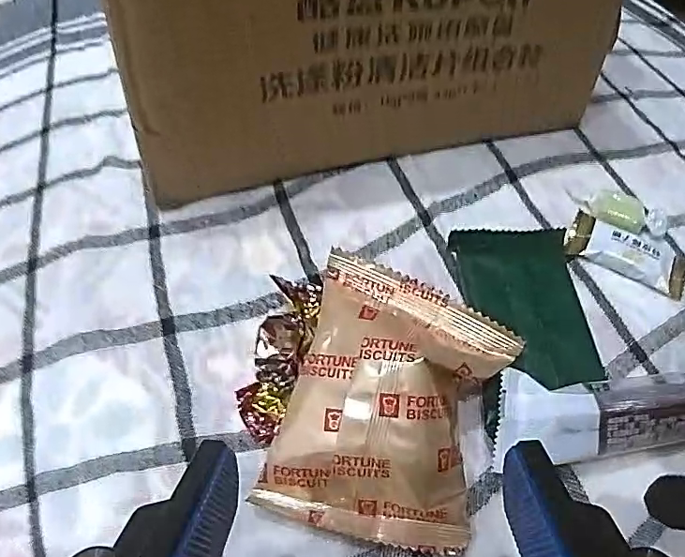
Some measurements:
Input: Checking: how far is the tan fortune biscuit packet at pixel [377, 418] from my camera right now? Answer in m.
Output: 0.158
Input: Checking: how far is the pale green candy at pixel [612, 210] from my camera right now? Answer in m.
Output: 0.246
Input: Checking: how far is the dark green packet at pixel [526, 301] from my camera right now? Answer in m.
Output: 0.206
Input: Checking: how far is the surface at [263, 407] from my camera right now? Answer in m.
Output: 0.182
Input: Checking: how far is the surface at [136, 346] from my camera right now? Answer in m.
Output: 0.206
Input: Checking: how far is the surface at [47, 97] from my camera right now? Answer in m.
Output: 0.320
